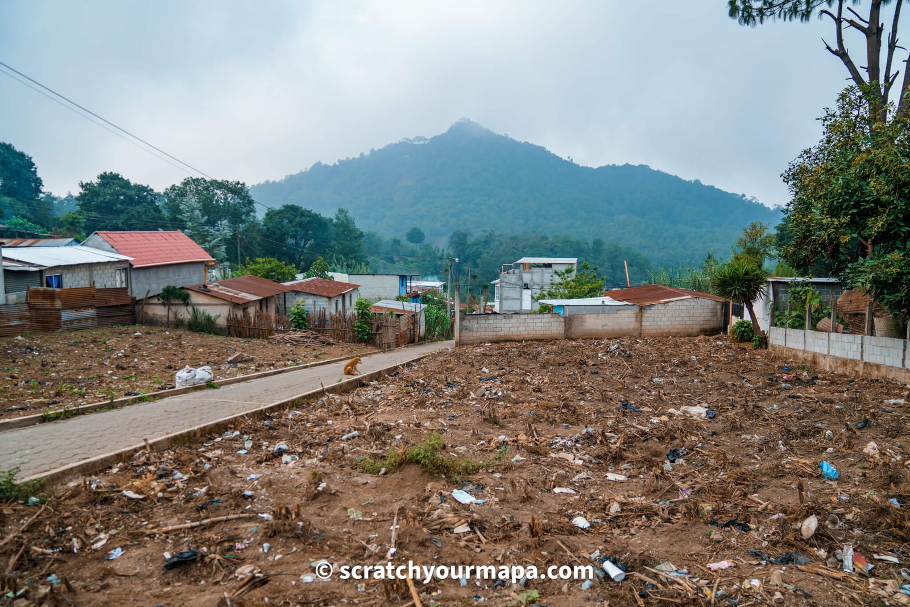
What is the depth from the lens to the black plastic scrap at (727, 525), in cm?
448.0
